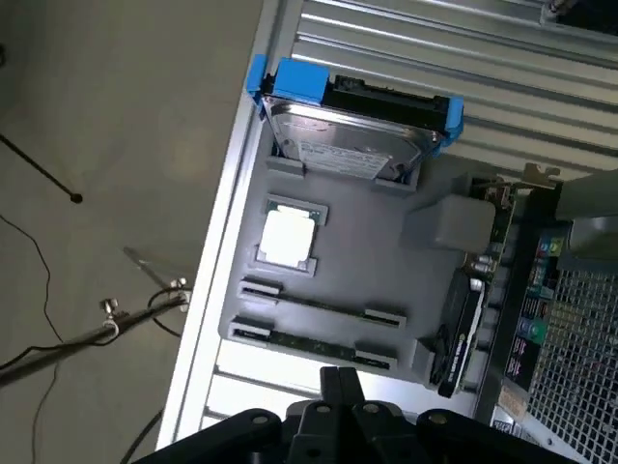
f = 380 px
The straight-line distance between point [337, 46] and the CPU at [287, 237] is 0.188 m.
Point [349, 257] is at a depth of 0.343 m.
Straight-line distance, the grey tray at [426, 318] to point [221, 316]: 0.185 m.
From point [165, 390] to point [65, 391] it is 0.342 m.
Of point [65, 391] and the CPU at [287, 237], the shallower in depth is the CPU at [287, 237].
The estimated depth of the grey tray at [426, 318] from the camera is 0.340 m.
Straight-line distance, point [20, 255] to point [349, 257]: 1.346 m.
